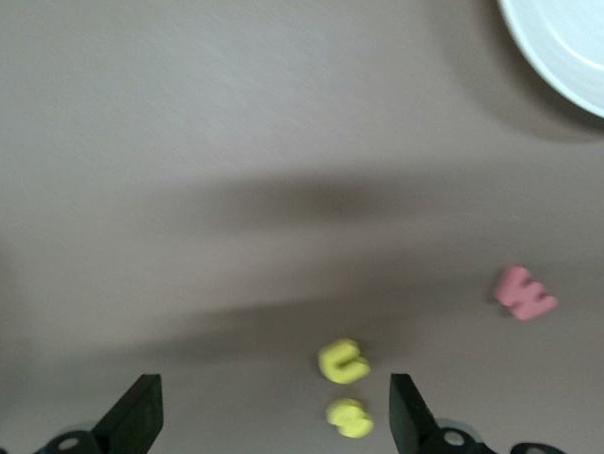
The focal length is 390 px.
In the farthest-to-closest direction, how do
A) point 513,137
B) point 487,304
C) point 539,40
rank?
point 487,304
point 513,137
point 539,40

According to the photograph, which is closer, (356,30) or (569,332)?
(356,30)

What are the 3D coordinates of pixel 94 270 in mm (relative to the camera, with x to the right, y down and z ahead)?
(-122, 26, 224)

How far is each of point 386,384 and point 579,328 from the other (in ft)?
0.425

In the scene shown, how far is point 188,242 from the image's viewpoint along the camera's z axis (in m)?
0.223

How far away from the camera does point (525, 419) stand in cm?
25.8

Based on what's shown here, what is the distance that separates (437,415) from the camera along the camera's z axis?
0.837 ft

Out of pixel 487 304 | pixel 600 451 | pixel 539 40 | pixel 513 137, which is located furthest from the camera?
pixel 600 451

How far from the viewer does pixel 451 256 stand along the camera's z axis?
0.761ft

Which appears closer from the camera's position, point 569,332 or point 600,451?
point 569,332

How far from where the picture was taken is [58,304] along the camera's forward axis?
0.228 metres

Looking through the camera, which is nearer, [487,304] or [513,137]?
[513,137]

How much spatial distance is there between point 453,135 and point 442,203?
0.038 metres

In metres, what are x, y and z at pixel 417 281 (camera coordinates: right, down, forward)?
(0.070, 0.033, 0.234)

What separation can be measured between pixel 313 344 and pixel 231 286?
0.063 m

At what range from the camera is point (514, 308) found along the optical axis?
0.235 m

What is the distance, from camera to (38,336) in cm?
23.1

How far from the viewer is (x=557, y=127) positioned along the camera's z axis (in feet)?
0.715

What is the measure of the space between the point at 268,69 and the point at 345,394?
20.2 centimetres

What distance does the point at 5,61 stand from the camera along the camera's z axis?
0.653 ft

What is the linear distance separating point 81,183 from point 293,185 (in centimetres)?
11.8

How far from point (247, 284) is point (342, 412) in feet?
0.342

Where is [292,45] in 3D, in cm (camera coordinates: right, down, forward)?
(-0.5, -9.5, 20.3)
